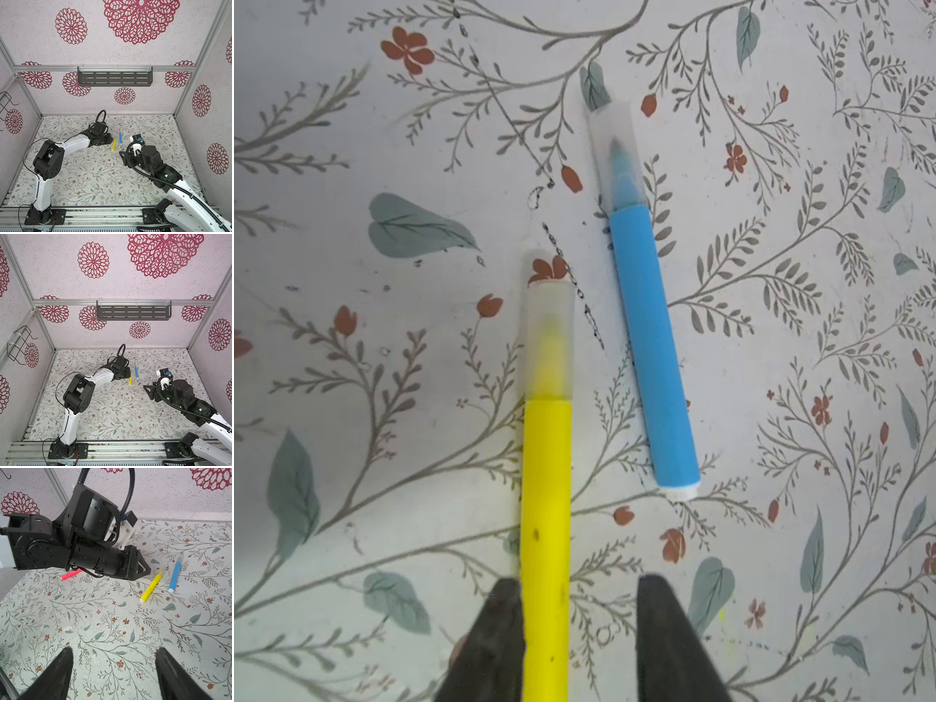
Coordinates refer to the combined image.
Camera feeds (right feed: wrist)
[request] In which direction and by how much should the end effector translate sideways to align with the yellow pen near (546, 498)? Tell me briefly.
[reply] Maybe 10 mm to the left.
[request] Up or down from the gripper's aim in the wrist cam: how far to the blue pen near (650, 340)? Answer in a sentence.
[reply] You need 6 mm up.
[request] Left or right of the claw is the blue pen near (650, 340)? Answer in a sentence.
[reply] That's right.
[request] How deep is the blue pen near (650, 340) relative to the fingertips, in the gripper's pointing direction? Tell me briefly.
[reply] 90 mm from the fingertips.
